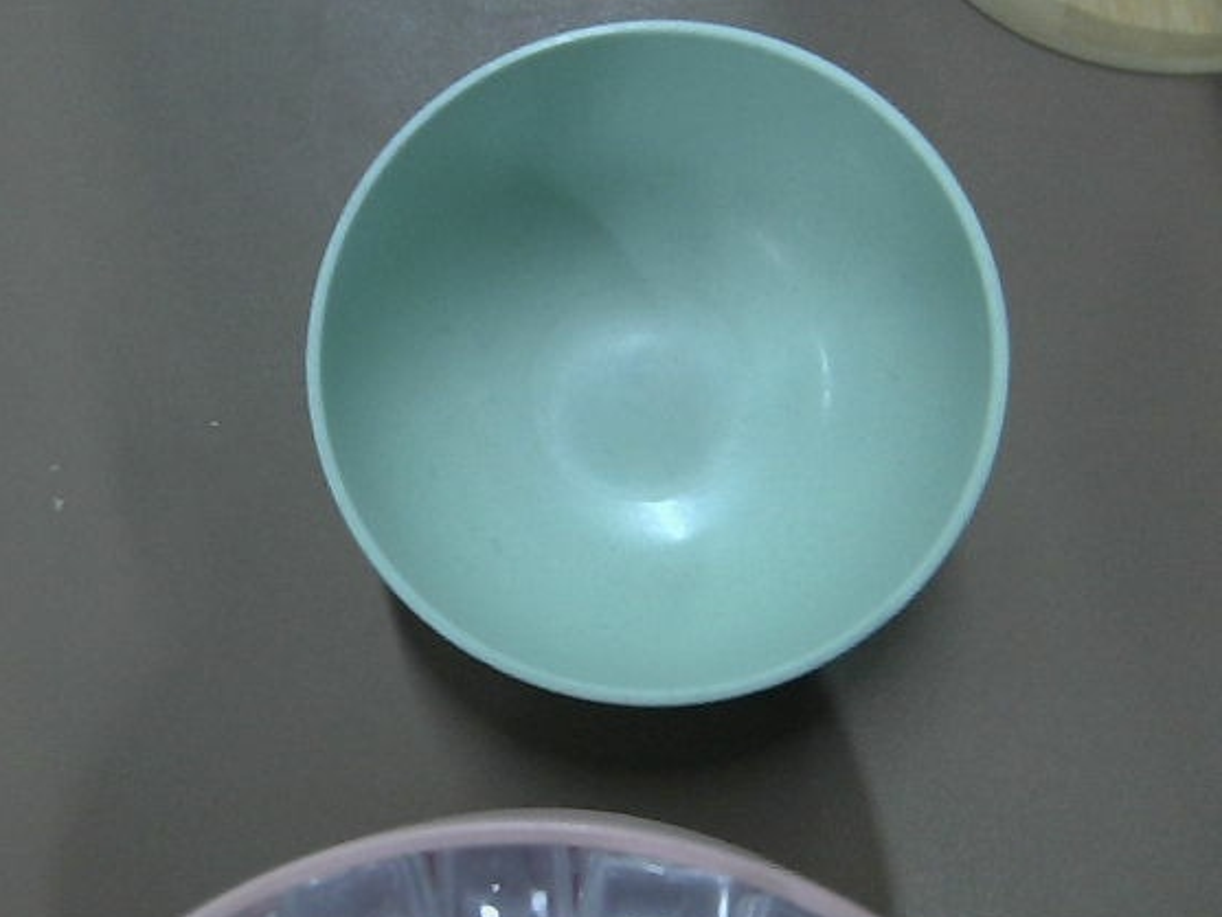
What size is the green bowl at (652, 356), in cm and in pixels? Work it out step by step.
True size ≈ 13.5 cm
Edges: (308, 366), (1008, 366)
Size in the image = 1008 - 308 = 700 px
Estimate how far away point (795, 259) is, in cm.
23.3
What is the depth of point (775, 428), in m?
0.242
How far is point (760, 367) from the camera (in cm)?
24.4
